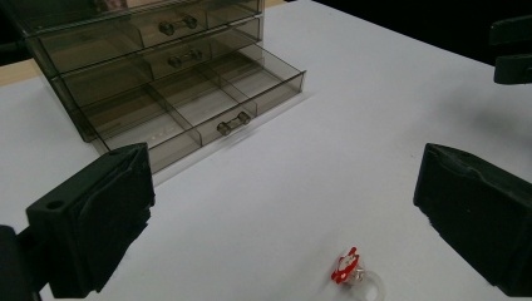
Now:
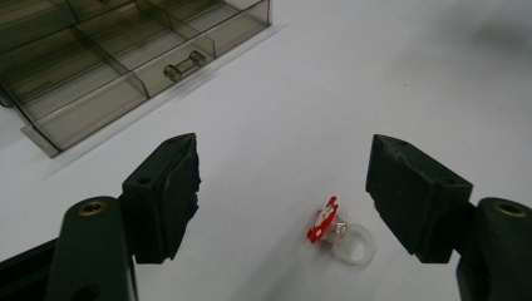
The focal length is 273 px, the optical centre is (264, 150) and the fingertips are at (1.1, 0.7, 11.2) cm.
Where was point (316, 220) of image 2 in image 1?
[340, 265]
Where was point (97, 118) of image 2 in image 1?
[161, 160]
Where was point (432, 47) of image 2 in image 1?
[436, 125]
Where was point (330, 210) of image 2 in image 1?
[353, 258]
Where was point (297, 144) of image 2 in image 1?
[323, 200]
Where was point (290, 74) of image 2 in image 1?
[317, 137]
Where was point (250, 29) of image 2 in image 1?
[284, 93]
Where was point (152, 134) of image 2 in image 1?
[203, 179]
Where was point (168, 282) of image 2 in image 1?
out of view
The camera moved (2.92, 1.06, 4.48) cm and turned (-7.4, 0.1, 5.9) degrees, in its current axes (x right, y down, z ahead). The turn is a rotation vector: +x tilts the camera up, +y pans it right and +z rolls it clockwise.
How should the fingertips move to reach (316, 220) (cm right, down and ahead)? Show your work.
In image 1: (340, 265)
Lens distortion: small
Corrected for the turn = (340, 265) rotated by (7.4, -0.1, -5.9) degrees = (345, 218)
Disparity in x = 345 − 316 = 29 px
Pixels from centre = 345 − 264 = 81 px
Depth = (focal length × move right − pixels from centre × move ahead) ÷ disparity = (273 × 2.92 − 81 × 4.48) ÷ 29 = (797.16 − 362.88) ÷ 29 = 434.28 ÷ 29 = 15.0 cm
Right of the camera = (x − centre x) × depth ÷ focal length = (316 − 264) × 15.0 ÷ 273 = 2.9 cm
Down from the camera = (y − centre y) × depth ÷ focal length = (220 − 150) × 15.0 ÷ 273 = 3.8 cm
From the fingertips = (right, down, depth) − fingertips = (2.9, 3.8, 15.0) − (1.1, 0.7, 11.2) = (1.8, 3.1, 3.8) cm
Between the fingers? no
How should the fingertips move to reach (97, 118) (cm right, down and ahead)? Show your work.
In image 1: (161, 160)
Lens distortion: small
Corrected for the turn = (161, 160) rotated by (7.4, -0.1, -5.9) degrees = (160, 135)
Disparity in x = 160 − 97 = 63 px
Pixels from centre = 160 − 264 = -104 px
Depth = (focal length × move right − pixels from centre × move ahead) ÷ disparity = (273 × 2.92 − (-104) × 4.48) ÷ 63 = (797.16 − (-465.92)) ÷ 63 = 1263.08 ÷ 63 = 20.0 cm
Right of the camera ≈ -12.4 cm
Down from the camera ≈ -2.3 cm
From the fingertips = (right, down, depth) − fingertips = (-12.4, -2.3, 20.0) − (1.1, 0.7, 11.2) = (-13.5, -3.0, 8.8) cm
Between the fingers? no
